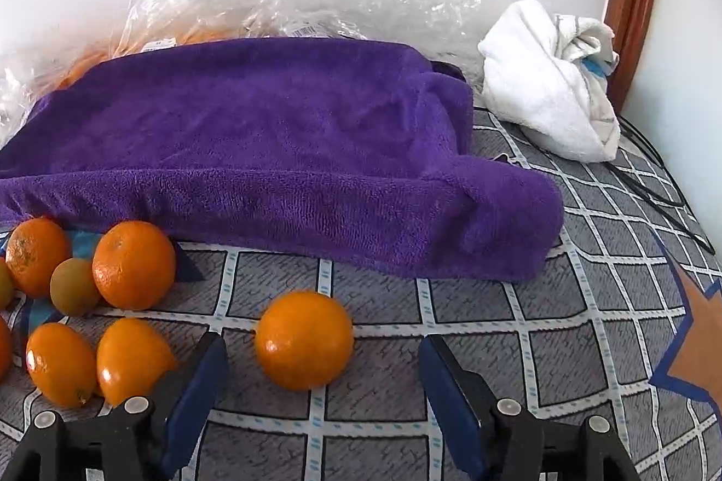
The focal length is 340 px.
To be placed on the bunched white cloth at [549, 82], does the lone orange at [305, 339] have to go down or up in the frame? Up
So the gripper opens to 7.7cm. Is the lone orange at [305, 339] narrow enough for it? Answer yes or no. Yes
As the camera sees it, how much left or right, up or down, and forward or back does the bunched white cloth at [549, 82] need to travel to get to the purple towel at [259, 142]? [cm] Left: 20.5cm; down: 5.3cm; forward: 2.4cm
Keeping the bunched white cloth at [549, 82] where it is, which way must the lone orange at [305, 339] be moved to reach it, right or left? Right
Camera-relative depth: does the lone orange at [305, 339] move closer or farther to get to the bunched white cloth at [549, 82]? Farther
